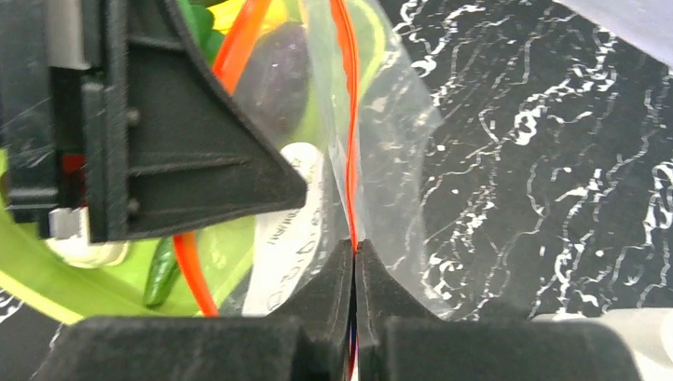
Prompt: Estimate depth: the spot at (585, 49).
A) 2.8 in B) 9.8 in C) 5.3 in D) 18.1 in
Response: D

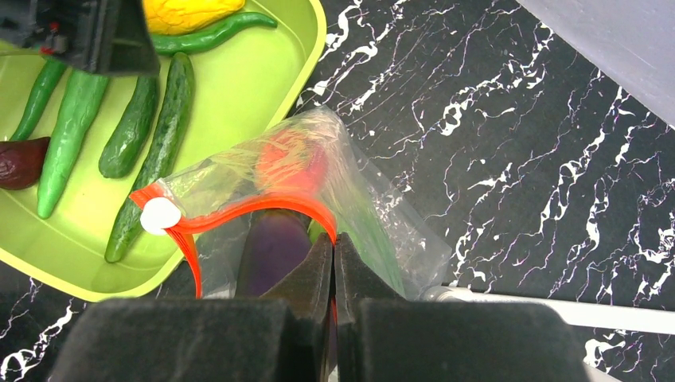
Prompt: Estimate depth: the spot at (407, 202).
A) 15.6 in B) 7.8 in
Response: A

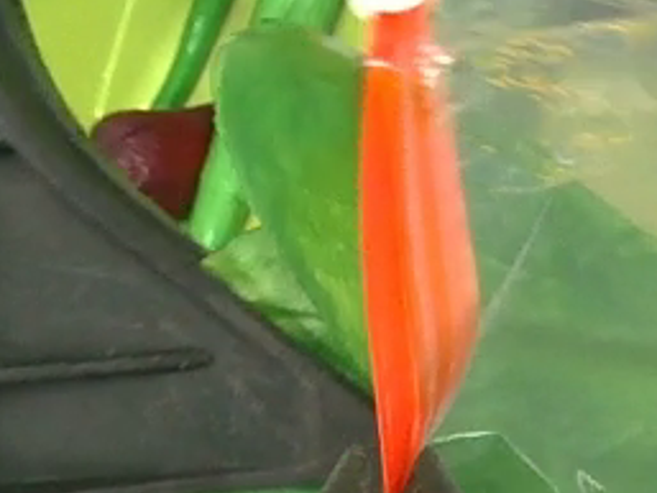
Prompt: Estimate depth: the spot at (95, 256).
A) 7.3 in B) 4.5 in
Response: A

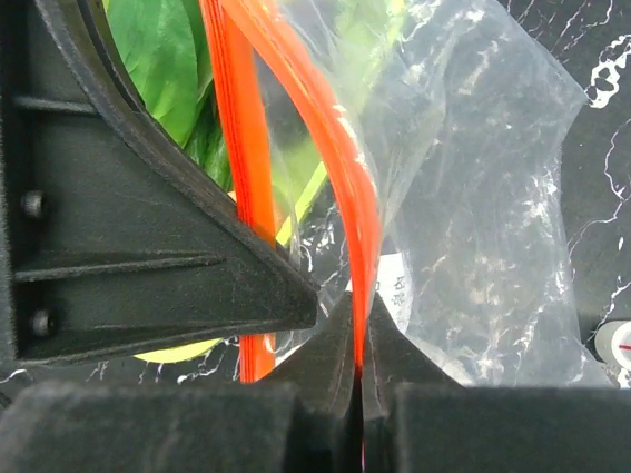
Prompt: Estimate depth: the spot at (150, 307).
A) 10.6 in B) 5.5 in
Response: B

